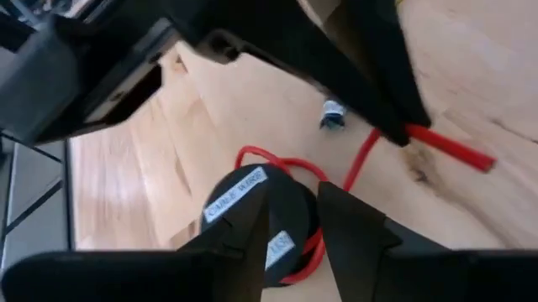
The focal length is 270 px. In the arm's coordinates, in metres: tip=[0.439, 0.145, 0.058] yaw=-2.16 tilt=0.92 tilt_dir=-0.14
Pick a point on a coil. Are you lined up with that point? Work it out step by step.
Coil: at (284, 201)
Going straight down, the gripper lands at: (339, 221)
Offset right in the image ≈ -0.016 m
Offset up in the image ≈ 0.005 m
Image right, in the arm's axes = (cos(yaw), sin(yaw)) = (cos(-2.16), sin(-2.16)) = (-0.556, -0.831)
Image up, in the arm's axes = (-sin(yaw), cos(yaw)) = (0.831, -0.556)
Move = offset right × image right + offset up × image up = -0.016 × (-0.556, -0.831) + 0.005 × (0.831, -0.556) = (0.013, 0.011) m
Goal = tip + move = (0.439, 0.145) + (0.013, 0.011) = (0.452, 0.156) m
Length of the move = √(0.013² + 0.011²) = 0.017 m
Lined up (within 0.02 m)? 0.017 < 0.02, so yes
